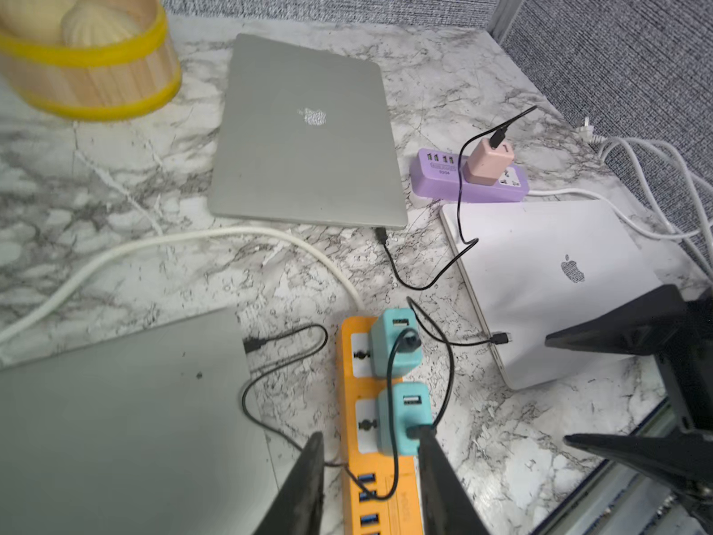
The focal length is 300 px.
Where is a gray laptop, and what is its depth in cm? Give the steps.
Location: (307, 159)
Opposite edges: (221, 123), (393, 139)
Apparent size = sqrt((393 - 221)**2 + (139 - 123)**2) = 173 px
True size ~ 20.7 cm
Distance = focal length * true size / apparent size = 300 * 20.7 / 173 = 35.9 cm
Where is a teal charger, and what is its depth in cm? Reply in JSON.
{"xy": [411, 396], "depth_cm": 19.1}
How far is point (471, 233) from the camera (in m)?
0.358
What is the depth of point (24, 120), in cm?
28.0
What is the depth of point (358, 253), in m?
0.322
